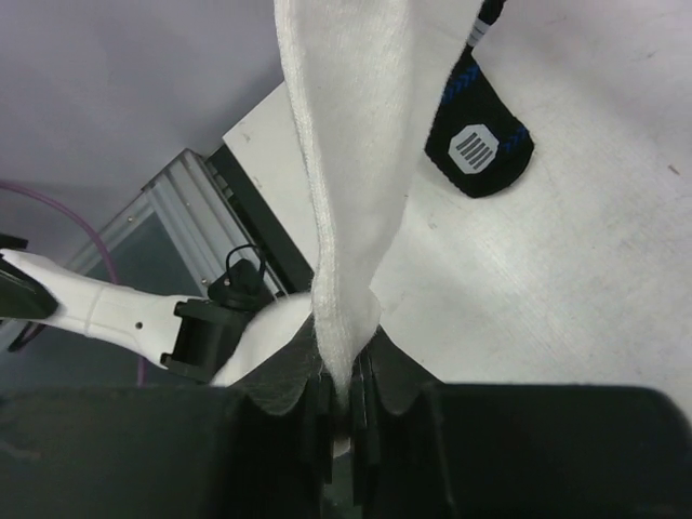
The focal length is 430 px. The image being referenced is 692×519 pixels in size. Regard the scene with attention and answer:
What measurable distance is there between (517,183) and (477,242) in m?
0.075

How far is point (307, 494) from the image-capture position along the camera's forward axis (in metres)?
0.067

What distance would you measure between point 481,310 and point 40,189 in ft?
1.726

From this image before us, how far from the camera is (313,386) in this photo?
0.079m

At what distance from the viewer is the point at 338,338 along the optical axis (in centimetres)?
8.9

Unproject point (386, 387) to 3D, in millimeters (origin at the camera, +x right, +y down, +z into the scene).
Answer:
(8, 23, 77)

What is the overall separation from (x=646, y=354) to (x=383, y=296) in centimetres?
25.0

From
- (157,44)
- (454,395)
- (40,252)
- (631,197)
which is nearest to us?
(454,395)

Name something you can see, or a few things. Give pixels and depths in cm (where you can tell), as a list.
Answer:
- white sock (357, 130)
- black-navy sock (476, 141): 38.3 cm

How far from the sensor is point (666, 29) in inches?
16.74

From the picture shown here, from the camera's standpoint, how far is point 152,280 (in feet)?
1.886

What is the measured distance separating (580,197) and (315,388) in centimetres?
42.8

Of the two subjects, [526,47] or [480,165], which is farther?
[526,47]

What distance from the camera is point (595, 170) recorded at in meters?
0.422

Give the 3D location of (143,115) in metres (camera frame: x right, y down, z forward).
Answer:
(-0.240, -0.171, 0.506)

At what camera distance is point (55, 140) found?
465mm

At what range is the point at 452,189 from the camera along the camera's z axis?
0.465m

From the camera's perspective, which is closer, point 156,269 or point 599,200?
point 599,200
